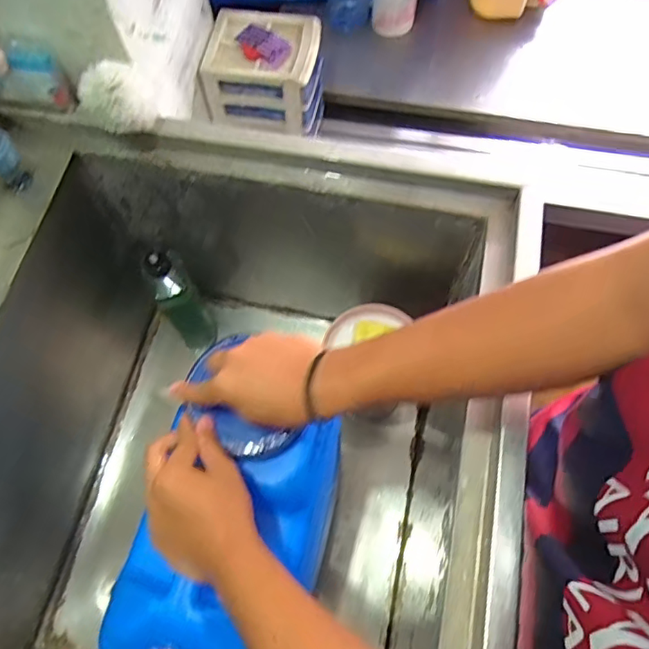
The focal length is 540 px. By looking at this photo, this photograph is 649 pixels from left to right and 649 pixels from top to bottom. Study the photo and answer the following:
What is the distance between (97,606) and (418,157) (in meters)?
0.88

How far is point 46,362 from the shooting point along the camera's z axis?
0.87 metres

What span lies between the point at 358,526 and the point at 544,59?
91.6 centimetres

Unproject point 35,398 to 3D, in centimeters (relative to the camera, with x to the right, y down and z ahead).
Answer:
(-48.0, 12.4, 88.5)

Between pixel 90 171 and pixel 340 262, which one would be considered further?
pixel 340 262

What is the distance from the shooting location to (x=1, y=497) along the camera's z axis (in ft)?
2.91

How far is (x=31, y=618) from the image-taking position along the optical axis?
763 millimetres

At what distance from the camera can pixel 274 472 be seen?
0.51m

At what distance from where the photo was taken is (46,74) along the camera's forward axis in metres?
0.61

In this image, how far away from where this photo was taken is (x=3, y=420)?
0.87m

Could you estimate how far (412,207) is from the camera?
624 millimetres

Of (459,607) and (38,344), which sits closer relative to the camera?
(459,607)

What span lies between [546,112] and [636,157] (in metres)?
0.33

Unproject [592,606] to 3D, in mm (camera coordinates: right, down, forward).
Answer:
(135, 142, 272)

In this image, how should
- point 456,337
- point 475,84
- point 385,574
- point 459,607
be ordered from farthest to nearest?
point 475,84 → point 385,574 → point 459,607 → point 456,337

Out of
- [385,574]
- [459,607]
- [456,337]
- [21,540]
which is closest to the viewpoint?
[456,337]

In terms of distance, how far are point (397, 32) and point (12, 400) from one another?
93.7cm

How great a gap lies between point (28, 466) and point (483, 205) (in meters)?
0.83

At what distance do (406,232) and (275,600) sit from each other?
0.46 metres

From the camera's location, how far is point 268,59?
779 mm

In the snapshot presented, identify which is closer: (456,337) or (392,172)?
(456,337)

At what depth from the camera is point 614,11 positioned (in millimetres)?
1012

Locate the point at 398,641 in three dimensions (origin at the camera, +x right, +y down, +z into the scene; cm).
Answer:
(10.5, 45.1, 76.2)
